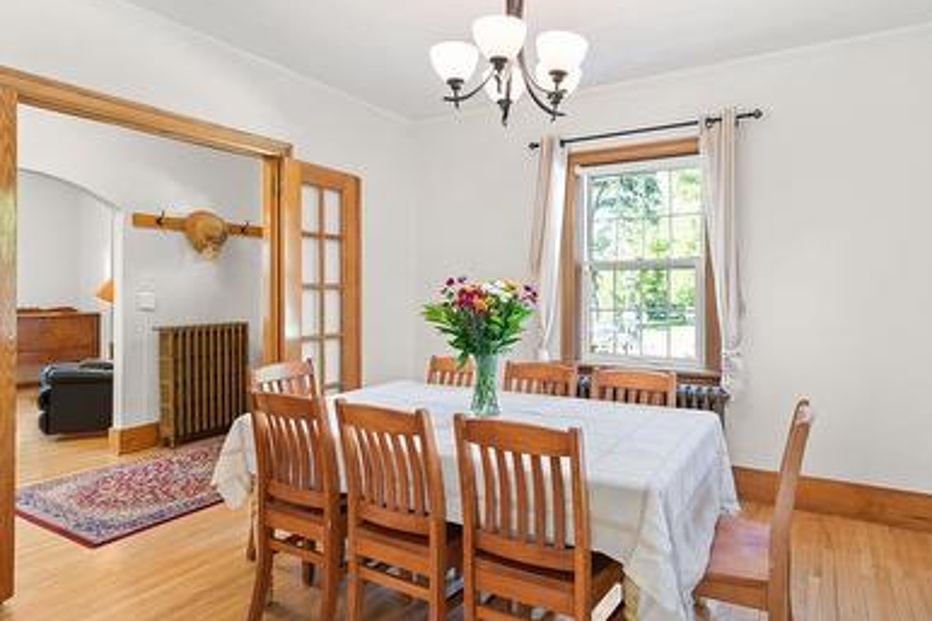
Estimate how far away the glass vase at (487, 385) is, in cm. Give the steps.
Edges: (485, 354), (485, 417)
Physical size ≈ 25.5 cm
Apparent size = 417 − 354 = 63 px
Focal length ≈ 590 px
Depth = focal length × physical size ÷ apparent size = 590 × 25.5 ÷ 63 = 238.8 cm
